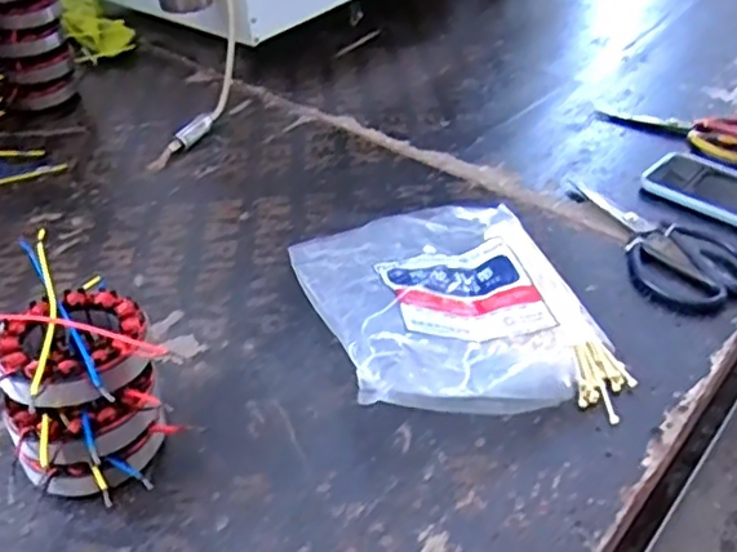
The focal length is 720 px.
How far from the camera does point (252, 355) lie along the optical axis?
0.55 m

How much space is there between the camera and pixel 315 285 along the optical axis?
577 mm

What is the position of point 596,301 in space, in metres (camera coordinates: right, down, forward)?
(0.183, 0.020, 0.576)

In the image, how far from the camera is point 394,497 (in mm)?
441

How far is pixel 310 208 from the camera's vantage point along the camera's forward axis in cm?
69.4

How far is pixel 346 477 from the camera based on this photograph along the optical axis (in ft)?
1.50

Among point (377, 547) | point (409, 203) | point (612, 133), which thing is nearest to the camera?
point (377, 547)

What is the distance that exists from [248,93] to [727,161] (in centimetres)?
54.6

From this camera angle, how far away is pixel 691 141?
30.36 inches

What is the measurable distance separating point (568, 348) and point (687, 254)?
0.17 m

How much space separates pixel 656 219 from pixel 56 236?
544 millimetres

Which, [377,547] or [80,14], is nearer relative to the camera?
[377,547]

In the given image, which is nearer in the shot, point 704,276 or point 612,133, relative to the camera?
point 704,276

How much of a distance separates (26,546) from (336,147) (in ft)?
1.59

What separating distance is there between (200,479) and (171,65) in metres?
0.66

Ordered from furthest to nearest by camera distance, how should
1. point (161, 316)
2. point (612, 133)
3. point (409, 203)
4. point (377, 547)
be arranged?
1. point (612, 133)
2. point (409, 203)
3. point (161, 316)
4. point (377, 547)

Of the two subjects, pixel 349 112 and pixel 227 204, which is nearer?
pixel 227 204

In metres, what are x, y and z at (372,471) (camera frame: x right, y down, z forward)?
(0.002, 0.124, 0.460)

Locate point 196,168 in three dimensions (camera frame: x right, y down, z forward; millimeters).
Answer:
(-181, -114, 766)

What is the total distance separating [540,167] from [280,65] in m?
0.40

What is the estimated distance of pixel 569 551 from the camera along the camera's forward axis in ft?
1.35

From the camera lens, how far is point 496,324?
52.9cm

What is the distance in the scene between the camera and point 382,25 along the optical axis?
106.5 cm
